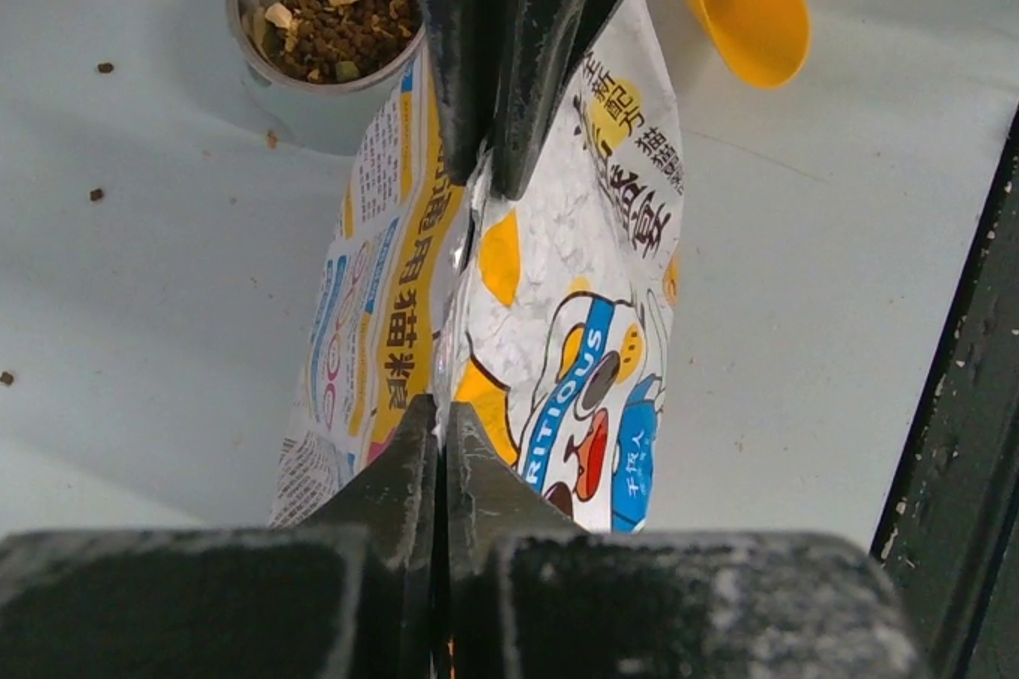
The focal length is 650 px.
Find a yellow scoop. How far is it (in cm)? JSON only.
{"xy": [747, 8], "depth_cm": 40.0}
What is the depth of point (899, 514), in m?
0.382
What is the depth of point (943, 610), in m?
0.372
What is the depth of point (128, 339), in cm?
42.6
